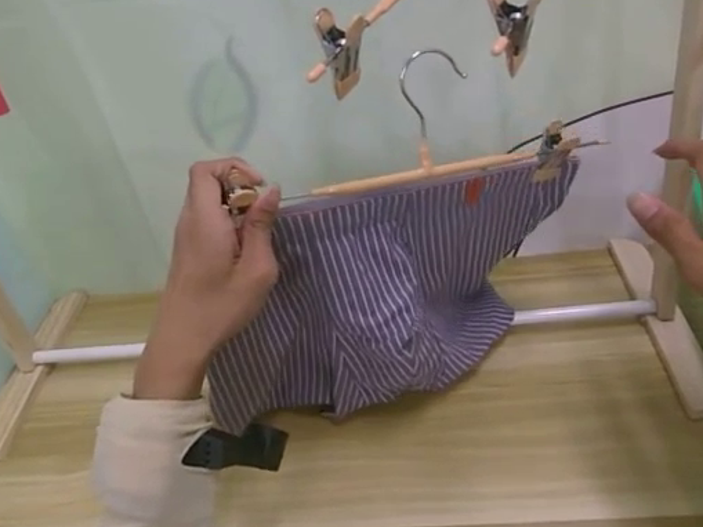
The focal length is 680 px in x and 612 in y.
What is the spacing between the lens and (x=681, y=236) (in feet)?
1.216

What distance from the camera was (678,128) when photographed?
1.567ft

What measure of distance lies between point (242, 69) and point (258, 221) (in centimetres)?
23.4

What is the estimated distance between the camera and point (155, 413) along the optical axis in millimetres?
374

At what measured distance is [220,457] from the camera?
38.8 cm

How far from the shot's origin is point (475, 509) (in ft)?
1.653

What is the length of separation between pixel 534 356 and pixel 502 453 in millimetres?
108

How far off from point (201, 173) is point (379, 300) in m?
0.167

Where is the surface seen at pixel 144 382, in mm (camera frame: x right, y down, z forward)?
(-119, 75, 392)

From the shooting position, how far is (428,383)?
549 mm

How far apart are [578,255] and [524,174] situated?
23.8 centimetres

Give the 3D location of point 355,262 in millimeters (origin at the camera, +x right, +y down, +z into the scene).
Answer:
(2, -1, 472)

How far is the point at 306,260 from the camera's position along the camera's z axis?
46.2 cm

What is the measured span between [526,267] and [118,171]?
414 mm

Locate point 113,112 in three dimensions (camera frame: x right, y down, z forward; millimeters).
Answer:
(-217, -152, 593)

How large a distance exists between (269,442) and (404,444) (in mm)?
162

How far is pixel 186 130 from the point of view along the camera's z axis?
604mm

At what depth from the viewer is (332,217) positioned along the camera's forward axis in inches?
17.79
